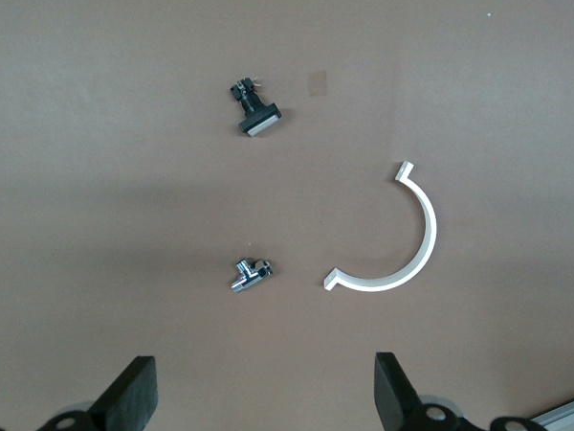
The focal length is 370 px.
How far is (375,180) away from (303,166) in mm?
94

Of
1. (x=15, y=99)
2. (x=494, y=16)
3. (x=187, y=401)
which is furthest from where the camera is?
(x=187, y=401)

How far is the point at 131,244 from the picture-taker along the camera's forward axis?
0.511 metres

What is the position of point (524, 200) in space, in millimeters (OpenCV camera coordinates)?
(307, -19, 472)

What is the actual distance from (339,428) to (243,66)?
533 mm

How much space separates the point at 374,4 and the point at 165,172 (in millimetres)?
329

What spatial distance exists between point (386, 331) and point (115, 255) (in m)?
0.396

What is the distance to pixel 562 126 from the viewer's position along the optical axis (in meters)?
0.452

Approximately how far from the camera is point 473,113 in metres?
0.455

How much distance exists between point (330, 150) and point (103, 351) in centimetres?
44.2

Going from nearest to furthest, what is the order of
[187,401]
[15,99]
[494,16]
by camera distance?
[494,16], [15,99], [187,401]

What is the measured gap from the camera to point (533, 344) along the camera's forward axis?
1.677 feet

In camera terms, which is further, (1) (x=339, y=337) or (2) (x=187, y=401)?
(2) (x=187, y=401)

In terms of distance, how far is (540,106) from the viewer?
449 mm

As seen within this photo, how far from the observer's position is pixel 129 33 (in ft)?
1.494

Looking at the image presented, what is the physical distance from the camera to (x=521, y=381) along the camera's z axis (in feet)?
1.719

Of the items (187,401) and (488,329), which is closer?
(488,329)

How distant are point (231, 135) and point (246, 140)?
0.75 inches

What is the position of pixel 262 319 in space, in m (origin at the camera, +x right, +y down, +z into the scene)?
(-0.035, 0.147, 0.524)

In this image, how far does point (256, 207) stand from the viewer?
1.612 ft

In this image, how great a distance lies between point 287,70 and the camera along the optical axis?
17.92 inches

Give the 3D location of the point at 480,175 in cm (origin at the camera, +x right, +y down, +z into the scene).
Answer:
(24.7, -5.1, 46.9)

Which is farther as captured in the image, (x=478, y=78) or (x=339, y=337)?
(x=339, y=337)
